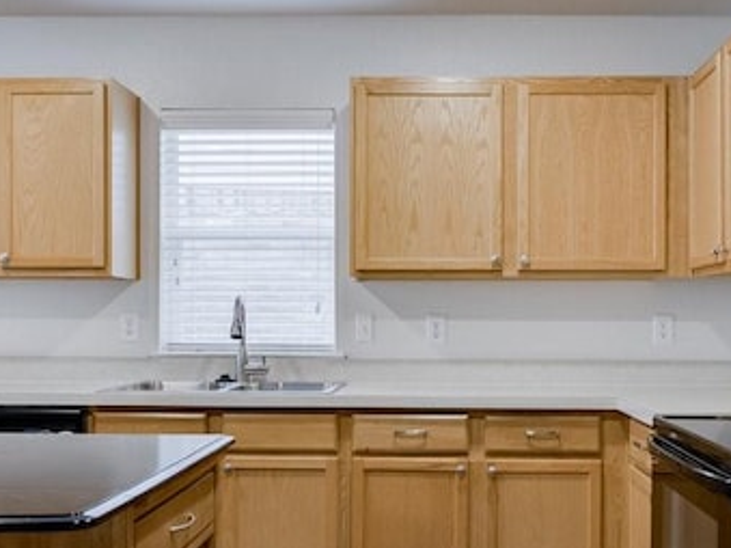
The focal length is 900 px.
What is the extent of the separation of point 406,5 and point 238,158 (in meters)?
0.92

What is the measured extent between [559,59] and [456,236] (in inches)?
36.7

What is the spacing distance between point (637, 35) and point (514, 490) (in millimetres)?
1935

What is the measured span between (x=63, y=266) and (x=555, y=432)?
1928 mm

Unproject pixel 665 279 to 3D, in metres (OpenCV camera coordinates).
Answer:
(1.20, 0.02, 3.54)

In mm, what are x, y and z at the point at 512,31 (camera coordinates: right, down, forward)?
(602, -989, 3720)

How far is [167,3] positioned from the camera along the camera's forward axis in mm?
3665

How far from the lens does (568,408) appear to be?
3.03 m

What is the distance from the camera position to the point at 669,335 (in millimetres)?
3608

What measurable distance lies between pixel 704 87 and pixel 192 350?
2.21 meters

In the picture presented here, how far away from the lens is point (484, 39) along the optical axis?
372 centimetres

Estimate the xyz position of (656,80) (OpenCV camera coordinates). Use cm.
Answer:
(109, -72, 336)

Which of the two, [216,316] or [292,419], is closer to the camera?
[292,419]

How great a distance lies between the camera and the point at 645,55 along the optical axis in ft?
12.1

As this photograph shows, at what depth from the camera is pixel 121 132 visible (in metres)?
3.59

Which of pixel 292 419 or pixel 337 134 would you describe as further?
pixel 337 134

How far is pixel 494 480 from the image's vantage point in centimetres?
305

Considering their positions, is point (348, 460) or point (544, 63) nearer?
point (348, 460)

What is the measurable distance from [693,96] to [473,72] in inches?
34.9

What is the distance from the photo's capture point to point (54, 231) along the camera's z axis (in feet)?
11.3

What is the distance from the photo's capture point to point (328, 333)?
12.2 ft
